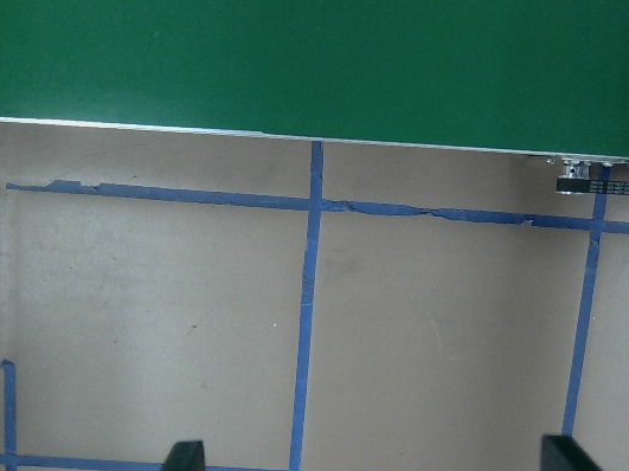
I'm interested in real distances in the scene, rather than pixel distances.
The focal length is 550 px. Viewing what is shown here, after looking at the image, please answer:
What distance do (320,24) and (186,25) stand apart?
89mm

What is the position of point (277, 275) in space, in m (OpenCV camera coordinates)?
(-0.031, 0.033, 0.461)

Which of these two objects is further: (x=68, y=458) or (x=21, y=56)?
(x=68, y=458)

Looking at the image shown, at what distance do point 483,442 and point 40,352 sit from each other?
1.283 feet

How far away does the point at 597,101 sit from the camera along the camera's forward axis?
0.375 metres

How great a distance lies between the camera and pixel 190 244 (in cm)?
45.8

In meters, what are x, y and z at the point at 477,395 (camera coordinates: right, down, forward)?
(0.143, 0.141, 0.475)

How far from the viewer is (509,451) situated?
48.1 cm

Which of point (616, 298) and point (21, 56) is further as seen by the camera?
point (616, 298)

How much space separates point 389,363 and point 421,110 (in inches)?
8.61

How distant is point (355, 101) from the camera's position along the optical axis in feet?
1.228

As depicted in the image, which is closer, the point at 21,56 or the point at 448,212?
the point at 21,56

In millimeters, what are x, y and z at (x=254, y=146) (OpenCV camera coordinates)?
(-49, -72, 448)

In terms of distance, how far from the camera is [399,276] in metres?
0.462

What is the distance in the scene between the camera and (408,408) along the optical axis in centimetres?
47.6

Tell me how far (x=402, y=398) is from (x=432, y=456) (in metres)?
0.062

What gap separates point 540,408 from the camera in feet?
1.565

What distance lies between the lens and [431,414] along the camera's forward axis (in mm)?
477

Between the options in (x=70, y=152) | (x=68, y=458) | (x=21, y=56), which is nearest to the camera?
(x=21, y=56)

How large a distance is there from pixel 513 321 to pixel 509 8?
0.249 meters

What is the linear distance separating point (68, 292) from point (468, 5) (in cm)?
37.9

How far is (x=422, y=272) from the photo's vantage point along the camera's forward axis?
18.18 inches

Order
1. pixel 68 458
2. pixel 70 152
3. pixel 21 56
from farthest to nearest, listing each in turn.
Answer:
pixel 68 458 → pixel 70 152 → pixel 21 56
